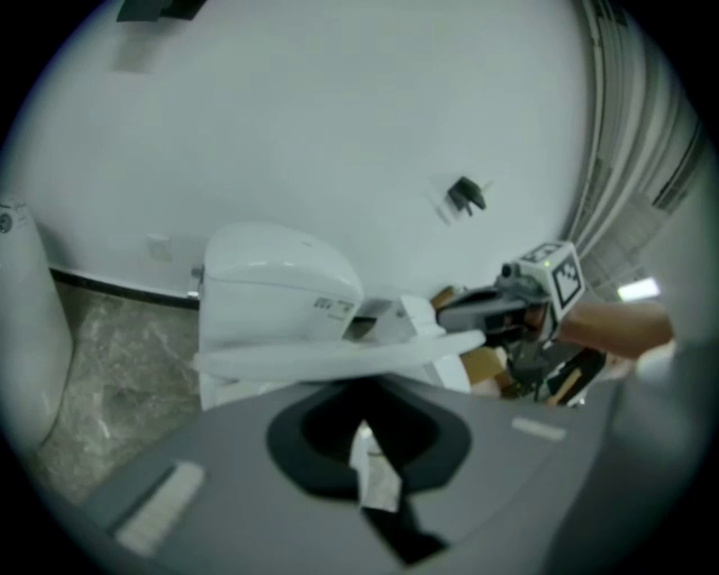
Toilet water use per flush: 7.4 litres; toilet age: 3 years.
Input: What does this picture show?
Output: A fisheye view of a bathroom with a white toilet against a pale wall, a grey gripper in the foreground and another hand-held gripper with a black-and-white marker on the right.
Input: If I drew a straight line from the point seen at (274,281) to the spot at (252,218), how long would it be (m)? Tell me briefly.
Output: Roughly 0.311 m.
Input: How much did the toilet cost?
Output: The photo can't show what the toilet cost.
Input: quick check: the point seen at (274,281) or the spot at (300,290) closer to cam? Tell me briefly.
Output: That's the point seen at (274,281).
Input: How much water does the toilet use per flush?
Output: 7.4 litres
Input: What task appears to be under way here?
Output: Handling or cleaning the toilet with grippers
